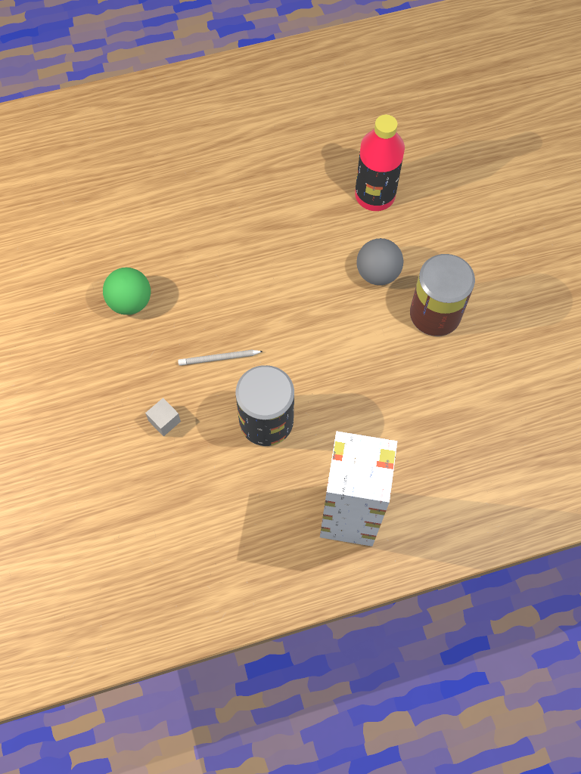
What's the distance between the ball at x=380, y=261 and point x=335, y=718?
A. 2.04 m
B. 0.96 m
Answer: B. 0.96 m
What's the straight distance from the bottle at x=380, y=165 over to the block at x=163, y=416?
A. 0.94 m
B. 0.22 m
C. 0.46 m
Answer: C. 0.46 m
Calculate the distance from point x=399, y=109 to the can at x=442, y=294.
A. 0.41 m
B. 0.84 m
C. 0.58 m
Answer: A. 0.41 m
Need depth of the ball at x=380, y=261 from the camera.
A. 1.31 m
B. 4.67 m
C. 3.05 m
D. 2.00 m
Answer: A. 1.31 m
